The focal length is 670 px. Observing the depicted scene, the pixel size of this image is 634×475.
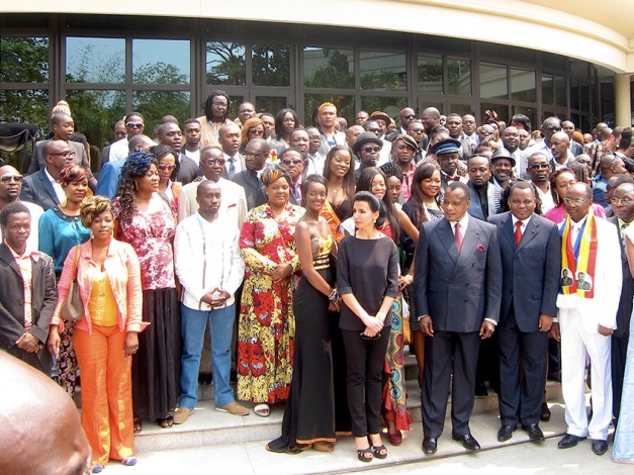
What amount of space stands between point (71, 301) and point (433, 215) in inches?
117

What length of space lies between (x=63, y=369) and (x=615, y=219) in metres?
4.61

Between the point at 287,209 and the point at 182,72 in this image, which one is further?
the point at 182,72

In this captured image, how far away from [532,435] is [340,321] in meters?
1.93

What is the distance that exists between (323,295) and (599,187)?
3.69m

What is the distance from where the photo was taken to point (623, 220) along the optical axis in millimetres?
5607

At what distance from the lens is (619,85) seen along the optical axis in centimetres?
1934

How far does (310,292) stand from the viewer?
5000mm

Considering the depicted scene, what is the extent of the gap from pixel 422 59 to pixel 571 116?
19.1 ft

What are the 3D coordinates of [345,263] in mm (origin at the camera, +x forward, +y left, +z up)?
(4888, -205, -187)

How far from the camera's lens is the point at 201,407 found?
18.6 ft

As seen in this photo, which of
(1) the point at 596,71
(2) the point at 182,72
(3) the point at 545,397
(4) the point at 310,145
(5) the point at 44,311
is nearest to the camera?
(5) the point at 44,311

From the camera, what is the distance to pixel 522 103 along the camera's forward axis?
16.3 m

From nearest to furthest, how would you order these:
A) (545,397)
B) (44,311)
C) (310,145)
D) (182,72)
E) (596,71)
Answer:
(44,311)
(545,397)
(310,145)
(182,72)
(596,71)

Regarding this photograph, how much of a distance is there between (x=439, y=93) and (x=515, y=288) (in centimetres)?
1014

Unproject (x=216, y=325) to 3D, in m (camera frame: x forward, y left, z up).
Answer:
(5.50, 0.82, -0.72)

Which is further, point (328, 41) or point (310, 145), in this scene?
point (328, 41)

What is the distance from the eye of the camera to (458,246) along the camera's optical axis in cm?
522

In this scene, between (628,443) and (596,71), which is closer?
(628,443)

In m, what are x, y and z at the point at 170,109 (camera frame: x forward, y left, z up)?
(12.50, 2.73, 2.38)

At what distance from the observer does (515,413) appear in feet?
18.2

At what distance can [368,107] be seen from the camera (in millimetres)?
13875

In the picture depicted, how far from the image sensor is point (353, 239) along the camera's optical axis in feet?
16.1
